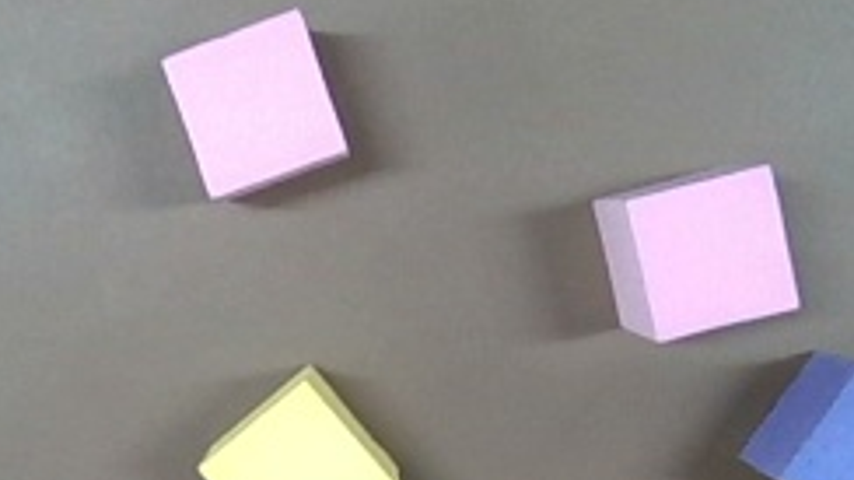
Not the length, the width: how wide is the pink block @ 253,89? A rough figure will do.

2 in

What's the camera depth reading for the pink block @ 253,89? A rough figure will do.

22 in

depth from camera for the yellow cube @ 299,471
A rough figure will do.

23 in

